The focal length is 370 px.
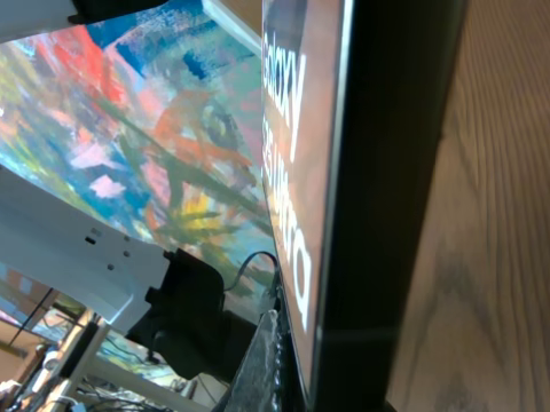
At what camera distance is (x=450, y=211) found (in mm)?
335

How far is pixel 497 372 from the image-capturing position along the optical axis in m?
0.224

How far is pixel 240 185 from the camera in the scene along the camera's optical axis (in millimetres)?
1084

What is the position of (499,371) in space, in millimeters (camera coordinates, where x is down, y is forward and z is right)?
(102, 224, 138)

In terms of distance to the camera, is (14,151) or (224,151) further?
(14,151)

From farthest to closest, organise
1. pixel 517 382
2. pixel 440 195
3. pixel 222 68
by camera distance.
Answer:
pixel 222 68 > pixel 440 195 > pixel 517 382

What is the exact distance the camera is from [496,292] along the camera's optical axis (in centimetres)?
25.5

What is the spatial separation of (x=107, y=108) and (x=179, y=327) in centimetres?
85.5

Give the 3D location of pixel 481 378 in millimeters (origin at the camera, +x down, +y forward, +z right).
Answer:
(109, 230, 131)

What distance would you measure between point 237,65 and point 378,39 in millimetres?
820

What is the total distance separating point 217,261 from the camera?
1.450m

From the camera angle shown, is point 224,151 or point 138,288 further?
point 224,151

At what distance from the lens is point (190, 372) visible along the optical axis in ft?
1.099

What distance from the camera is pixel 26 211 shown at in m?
0.281

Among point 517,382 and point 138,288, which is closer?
point 517,382

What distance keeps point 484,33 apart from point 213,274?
448 mm

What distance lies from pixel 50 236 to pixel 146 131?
795 millimetres

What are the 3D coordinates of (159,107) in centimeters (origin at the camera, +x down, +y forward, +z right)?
(-25.1, 94.5, -29.0)

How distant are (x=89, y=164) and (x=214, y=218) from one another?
0.432m

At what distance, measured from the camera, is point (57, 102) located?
1.031 m

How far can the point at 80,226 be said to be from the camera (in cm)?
30.0

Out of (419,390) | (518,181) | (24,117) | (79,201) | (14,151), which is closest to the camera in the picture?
(419,390)

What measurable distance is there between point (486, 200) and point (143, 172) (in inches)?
40.80
